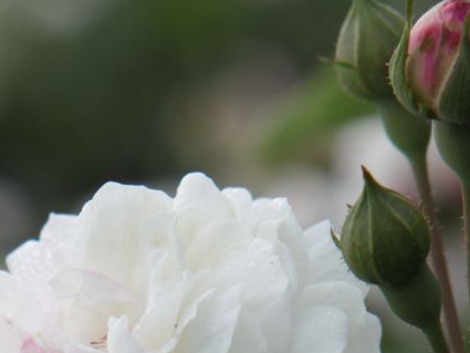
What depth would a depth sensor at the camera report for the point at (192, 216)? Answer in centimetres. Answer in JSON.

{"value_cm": 23.5}

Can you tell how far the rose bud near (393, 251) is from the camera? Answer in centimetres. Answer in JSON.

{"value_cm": 22.9}

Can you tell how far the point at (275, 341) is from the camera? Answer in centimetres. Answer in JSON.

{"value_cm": 22.6}

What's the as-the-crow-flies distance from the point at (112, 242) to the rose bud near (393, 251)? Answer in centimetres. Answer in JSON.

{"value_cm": 2.8}

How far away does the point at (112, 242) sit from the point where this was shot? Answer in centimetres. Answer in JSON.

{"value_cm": 23.5}

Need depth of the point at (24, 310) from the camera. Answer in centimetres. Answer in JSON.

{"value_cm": 23.9}

